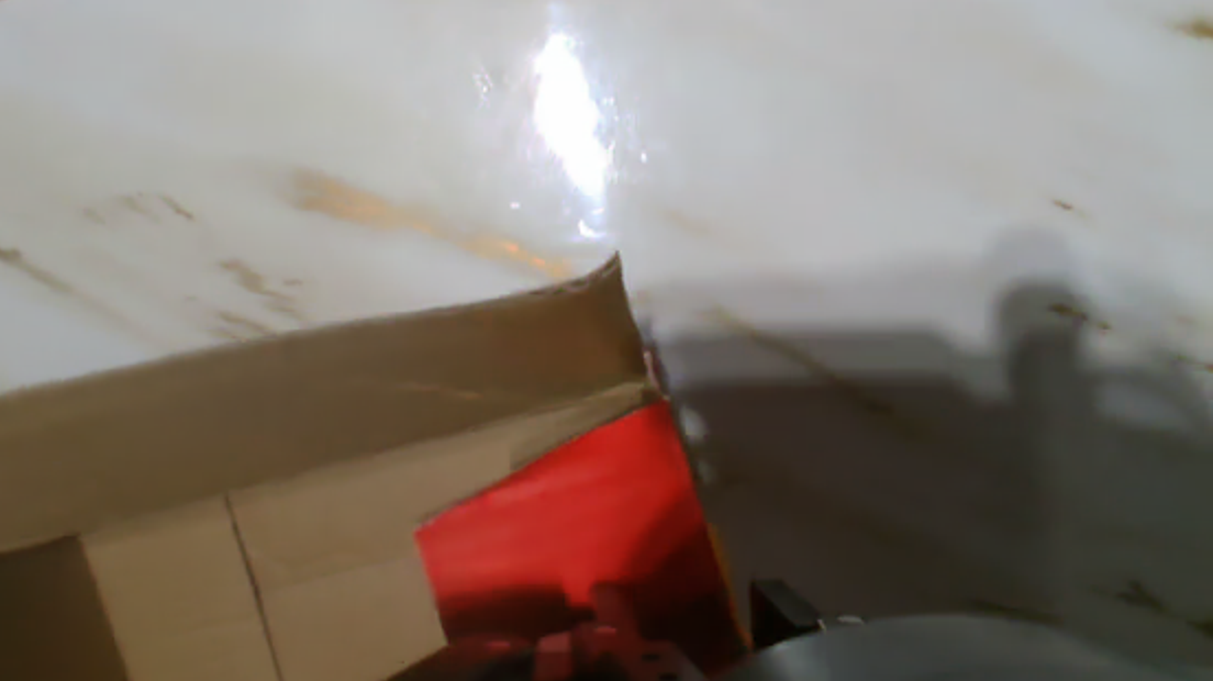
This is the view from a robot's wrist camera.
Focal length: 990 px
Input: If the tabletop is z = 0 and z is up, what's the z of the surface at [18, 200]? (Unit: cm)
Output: 0.0 centimeters
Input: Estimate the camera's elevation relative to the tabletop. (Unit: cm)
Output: 35.3 centimeters
